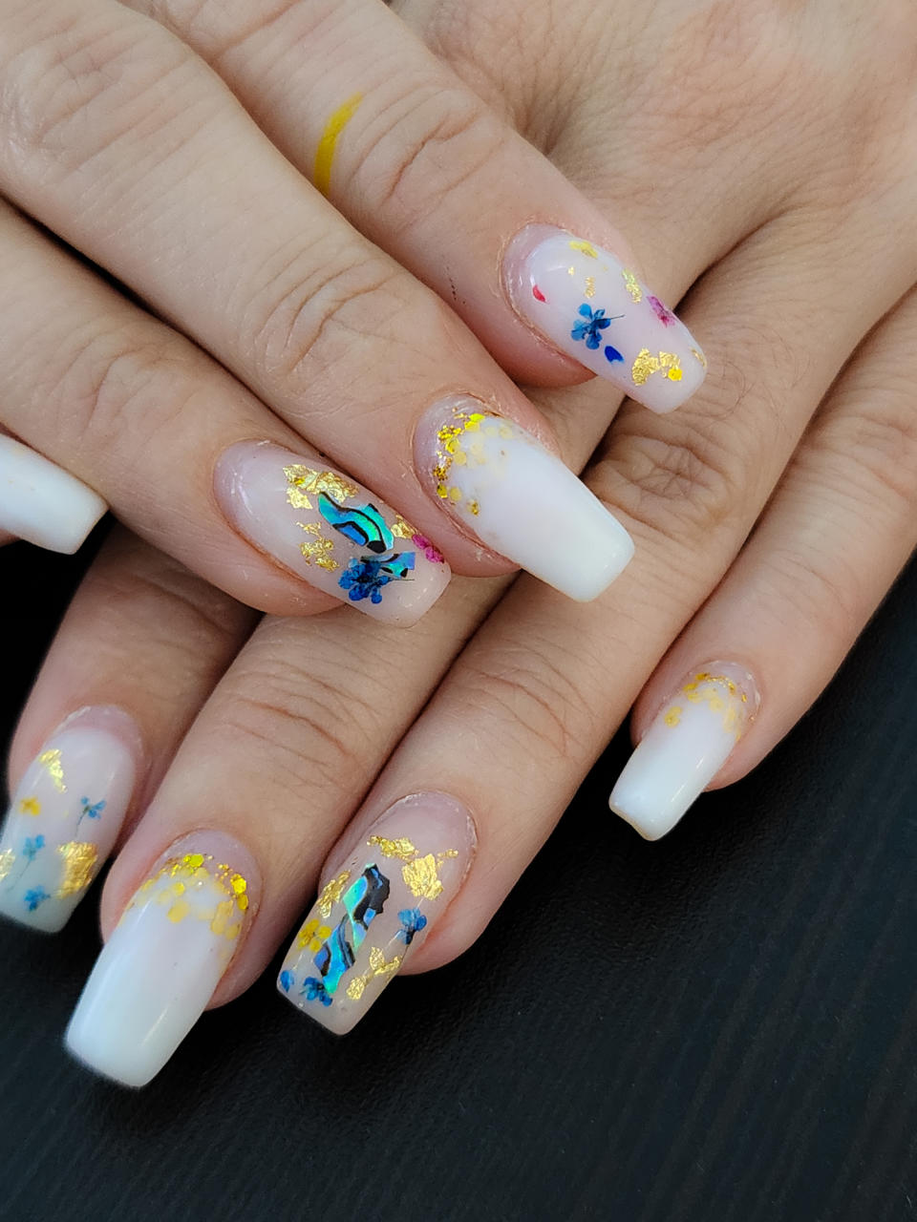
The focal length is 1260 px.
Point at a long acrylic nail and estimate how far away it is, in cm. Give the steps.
Position in the image: (164, 959)
Endpoints: (100, 1072), (230, 840)
Apparent size = √((230 − 100)² + (1072 − 840)²) = 266 px
Actual size ≈ 2.4 cm
Depth = focal length × actual size / apparent size = 1260 × 2.4 / 266 = 11.4 cm
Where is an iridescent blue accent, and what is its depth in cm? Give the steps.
Position in the image: (351, 925)
Endpoints: (312, 1000), (378, 867)
Apparent size = √((378 − 312)² + (1000 − 867)²) = 148 px
Actual size ≈ 1.4 cm
Depth = focal length × actual size / apparent size = 1260 × 1.4 / 148 = 11.9 cm
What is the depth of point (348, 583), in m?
0.12
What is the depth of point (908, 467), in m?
0.15
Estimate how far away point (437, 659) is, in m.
0.14
